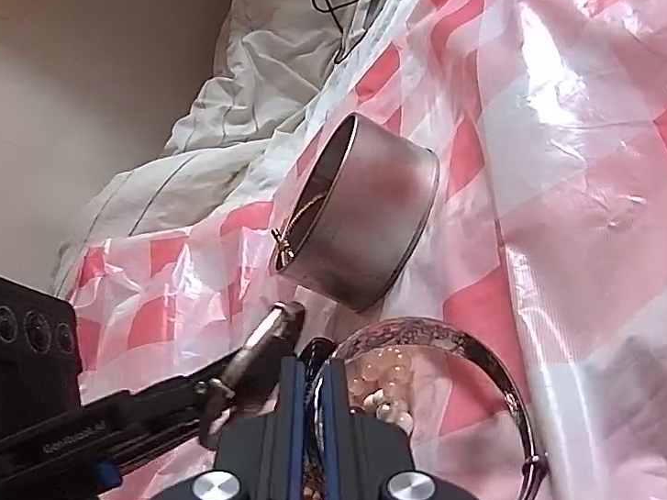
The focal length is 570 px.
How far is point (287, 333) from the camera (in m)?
0.234
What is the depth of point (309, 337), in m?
0.358
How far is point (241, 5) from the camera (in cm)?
98.4
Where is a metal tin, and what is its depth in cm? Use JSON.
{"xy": [358, 218], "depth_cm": 26.4}
